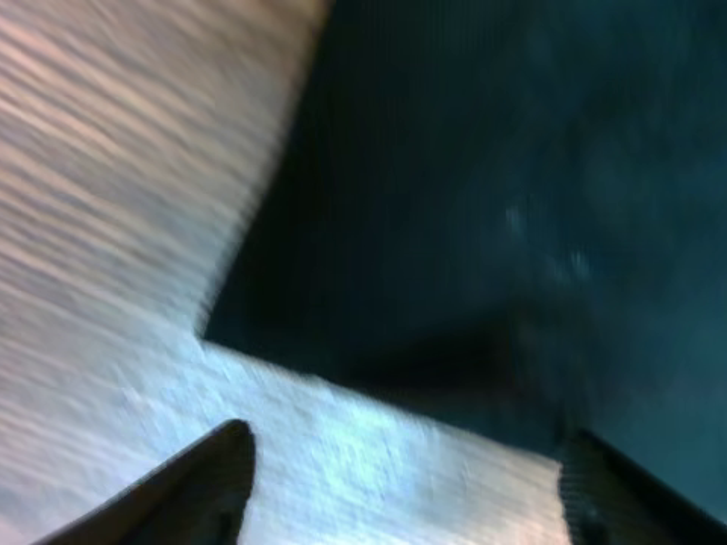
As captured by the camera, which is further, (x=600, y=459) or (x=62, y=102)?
(x=62, y=102)

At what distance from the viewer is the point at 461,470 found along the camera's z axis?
4.77 inches

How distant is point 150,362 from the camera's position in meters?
0.117

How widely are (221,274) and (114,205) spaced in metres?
0.025

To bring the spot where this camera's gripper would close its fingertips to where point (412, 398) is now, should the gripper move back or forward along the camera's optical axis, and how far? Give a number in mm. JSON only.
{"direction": "forward", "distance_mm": 21}

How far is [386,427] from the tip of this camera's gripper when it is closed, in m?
0.024

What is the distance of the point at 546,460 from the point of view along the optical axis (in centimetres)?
11.9

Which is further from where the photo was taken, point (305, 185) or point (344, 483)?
point (344, 483)

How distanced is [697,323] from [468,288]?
2.09 inches

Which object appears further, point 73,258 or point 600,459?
point 73,258

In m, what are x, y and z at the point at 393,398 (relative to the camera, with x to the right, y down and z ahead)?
(0.007, 0.030, 0.116)

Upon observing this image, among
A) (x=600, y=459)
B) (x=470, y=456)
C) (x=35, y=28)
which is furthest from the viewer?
(x=470, y=456)

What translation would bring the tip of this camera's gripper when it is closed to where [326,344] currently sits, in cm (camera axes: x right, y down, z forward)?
(-1.6, -1.8, 1.8)

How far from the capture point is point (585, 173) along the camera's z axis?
9.5 cm

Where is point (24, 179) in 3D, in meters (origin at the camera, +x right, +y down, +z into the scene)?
(-0.068, -0.019, 0.105)

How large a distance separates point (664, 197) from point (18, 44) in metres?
0.128

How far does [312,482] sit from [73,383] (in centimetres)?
6.1

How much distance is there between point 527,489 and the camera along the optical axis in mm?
122

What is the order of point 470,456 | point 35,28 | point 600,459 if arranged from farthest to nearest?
point 470,456
point 35,28
point 600,459

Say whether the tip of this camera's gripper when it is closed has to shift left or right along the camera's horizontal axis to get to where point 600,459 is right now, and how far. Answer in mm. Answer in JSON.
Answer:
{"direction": "right", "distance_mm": 30}

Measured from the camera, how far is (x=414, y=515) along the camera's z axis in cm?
12.7

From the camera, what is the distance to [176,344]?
0.377ft

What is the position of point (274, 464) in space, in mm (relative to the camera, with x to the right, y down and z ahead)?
(-22, 47, 124)

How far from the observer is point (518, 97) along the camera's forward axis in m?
0.092

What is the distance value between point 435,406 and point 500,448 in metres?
0.020

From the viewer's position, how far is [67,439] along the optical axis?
0.413ft

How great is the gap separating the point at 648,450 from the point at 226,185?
117 mm
